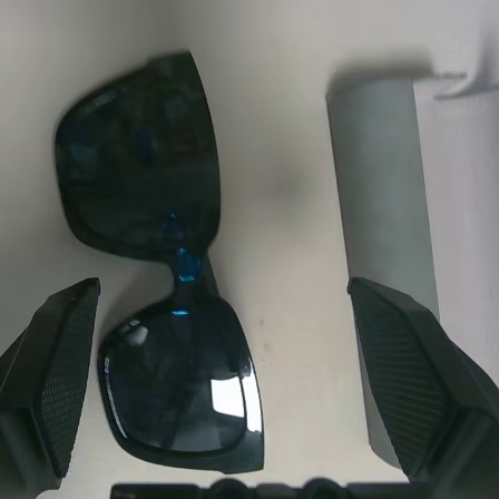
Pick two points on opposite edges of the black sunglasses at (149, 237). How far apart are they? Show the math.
Real span ≈ 14.5 cm
Opposite edges: (121, 76), (190, 468)
Span in pixels = √((190 − 121)² + (468 − 76)²) = 398 px
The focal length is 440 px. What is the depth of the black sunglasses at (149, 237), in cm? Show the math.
Depth = focal length × real span ÷ span in pixels = 440 × 14.5 ÷ 398 = 16.0 cm
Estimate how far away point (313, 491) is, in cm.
5.9
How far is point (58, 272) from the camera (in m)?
0.158
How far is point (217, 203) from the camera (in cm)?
15.2
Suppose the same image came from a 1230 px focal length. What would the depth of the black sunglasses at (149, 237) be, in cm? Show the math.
Depth = focal length × real span ÷ span in pixels = 1230 × 14.5 ÷ 398 = 44.8 cm
